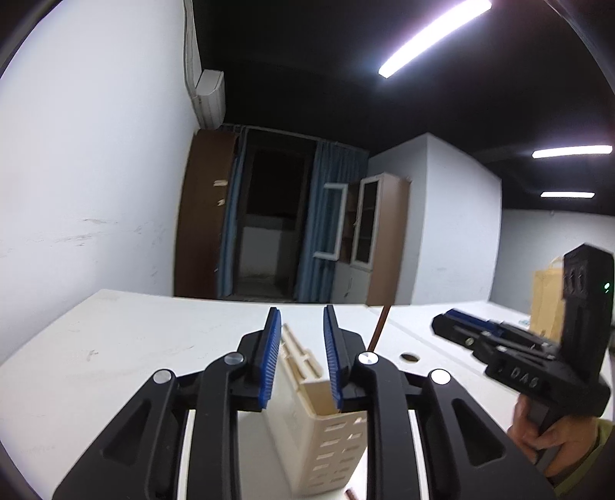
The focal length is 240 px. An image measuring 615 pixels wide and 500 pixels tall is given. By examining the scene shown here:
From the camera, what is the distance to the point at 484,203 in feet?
7.613

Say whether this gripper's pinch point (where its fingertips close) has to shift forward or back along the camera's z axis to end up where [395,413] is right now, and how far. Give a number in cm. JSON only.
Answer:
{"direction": "back", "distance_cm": 7.7}

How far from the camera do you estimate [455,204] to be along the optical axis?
2.188 metres

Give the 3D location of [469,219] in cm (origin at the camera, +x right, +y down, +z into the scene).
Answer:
(195.0, -45.2, 226.7)

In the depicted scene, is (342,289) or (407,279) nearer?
(407,279)

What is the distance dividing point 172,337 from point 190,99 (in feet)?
6.505

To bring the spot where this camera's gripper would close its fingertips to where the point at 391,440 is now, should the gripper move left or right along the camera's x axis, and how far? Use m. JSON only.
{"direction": "right", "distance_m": 0.023}

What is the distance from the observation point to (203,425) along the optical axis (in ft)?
0.160

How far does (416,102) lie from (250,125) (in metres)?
2.133

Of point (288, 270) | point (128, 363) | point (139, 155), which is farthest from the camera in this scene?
point (288, 270)

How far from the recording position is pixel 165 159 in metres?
1.361

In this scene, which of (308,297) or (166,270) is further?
(308,297)

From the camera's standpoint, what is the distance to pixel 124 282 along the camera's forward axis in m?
0.985

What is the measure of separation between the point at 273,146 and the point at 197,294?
2186mm

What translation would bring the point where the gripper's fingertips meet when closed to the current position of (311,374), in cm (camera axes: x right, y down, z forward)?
(0.7, 7.6, 7.7)

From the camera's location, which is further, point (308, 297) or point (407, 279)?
point (308, 297)

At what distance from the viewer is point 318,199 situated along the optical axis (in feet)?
10.055

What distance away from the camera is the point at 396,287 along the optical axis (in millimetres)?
2374

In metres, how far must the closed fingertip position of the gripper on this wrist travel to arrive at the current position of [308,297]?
3.037

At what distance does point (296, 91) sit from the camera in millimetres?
2105

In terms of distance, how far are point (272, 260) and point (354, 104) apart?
97.50 inches

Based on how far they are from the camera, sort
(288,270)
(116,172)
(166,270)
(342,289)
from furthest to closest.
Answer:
1. (288,270)
2. (342,289)
3. (166,270)
4. (116,172)

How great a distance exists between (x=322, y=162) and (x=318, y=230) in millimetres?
951

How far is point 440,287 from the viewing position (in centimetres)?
223.8

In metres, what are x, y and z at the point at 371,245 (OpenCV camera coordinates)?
(0.674, -0.127, 2.328)

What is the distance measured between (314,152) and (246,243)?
165.1 cm

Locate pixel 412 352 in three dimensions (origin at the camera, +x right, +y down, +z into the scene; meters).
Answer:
(0.301, 0.265, 0.575)
